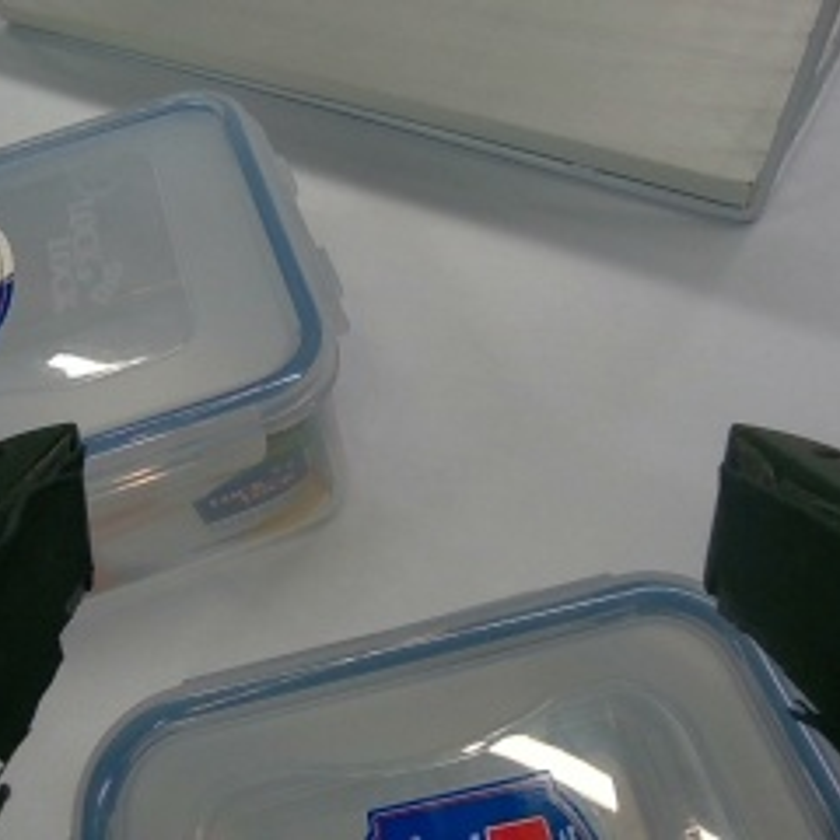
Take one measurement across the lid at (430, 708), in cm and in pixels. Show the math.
True span ~ 15.4 cm
Edges: (138, 708), (789, 708)
Span in pixels = 789 - 138 = 651 px
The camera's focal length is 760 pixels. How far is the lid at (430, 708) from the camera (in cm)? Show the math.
Distance from the camera = focal length * true span / span in pixels = 760 * 15.4 / 651 = 18.0 cm
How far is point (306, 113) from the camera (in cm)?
32.9
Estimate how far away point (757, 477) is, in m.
0.085
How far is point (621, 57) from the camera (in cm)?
29.7
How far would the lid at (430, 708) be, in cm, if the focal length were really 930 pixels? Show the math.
Distance from the camera = focal length * true span / span in pixels = 930 * 15.4 / 651 = 22.0 cm
